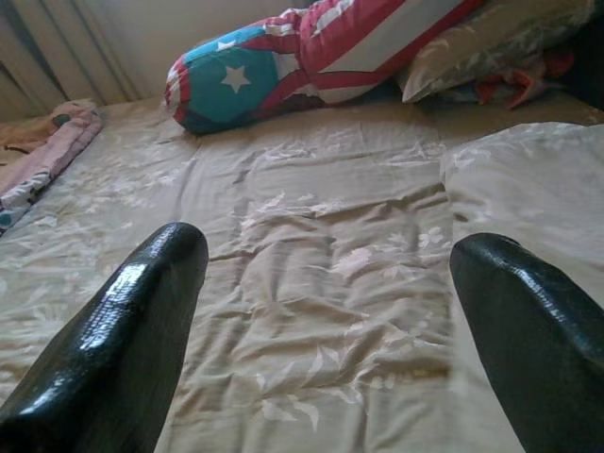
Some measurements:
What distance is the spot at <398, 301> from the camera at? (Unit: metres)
0.490 meters
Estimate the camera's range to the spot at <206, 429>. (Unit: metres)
0.397 meters
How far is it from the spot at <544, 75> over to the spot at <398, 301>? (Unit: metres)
0.699 meters
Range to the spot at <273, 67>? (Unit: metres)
0.929 meters
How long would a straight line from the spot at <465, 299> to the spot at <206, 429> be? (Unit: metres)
0.386 meters
